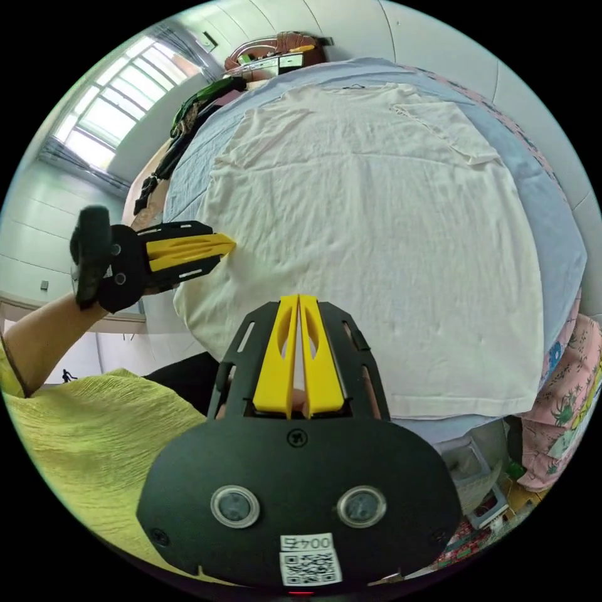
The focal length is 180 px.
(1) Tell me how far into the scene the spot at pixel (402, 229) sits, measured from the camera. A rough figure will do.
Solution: about 186 mm
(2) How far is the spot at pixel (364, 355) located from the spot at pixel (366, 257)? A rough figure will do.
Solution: about 156 mm
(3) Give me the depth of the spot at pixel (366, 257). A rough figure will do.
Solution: about 199 mm
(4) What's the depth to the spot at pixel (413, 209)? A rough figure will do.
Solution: about 181 mm
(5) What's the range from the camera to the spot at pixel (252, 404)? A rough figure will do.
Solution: about 62 mm
